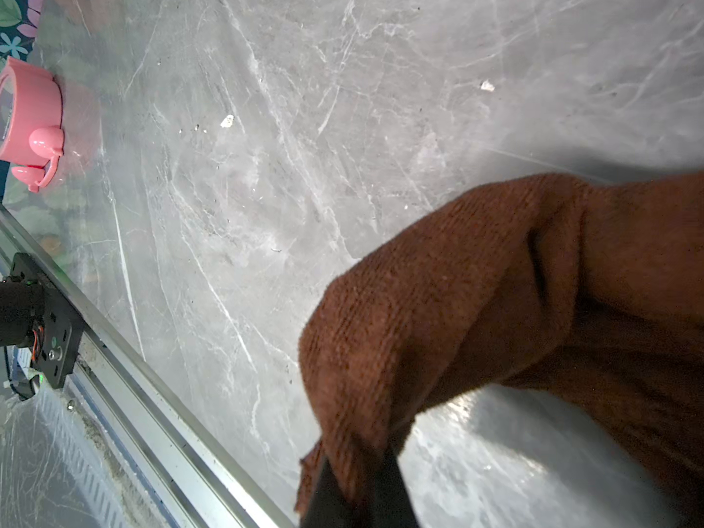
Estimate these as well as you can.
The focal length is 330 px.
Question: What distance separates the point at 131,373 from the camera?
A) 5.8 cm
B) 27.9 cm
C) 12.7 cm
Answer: B

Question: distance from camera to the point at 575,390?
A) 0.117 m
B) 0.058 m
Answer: A

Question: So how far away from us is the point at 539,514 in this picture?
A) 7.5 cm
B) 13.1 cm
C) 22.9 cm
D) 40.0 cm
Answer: B

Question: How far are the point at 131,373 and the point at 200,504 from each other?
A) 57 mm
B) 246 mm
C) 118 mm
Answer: C

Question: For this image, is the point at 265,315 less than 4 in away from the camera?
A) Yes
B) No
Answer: B

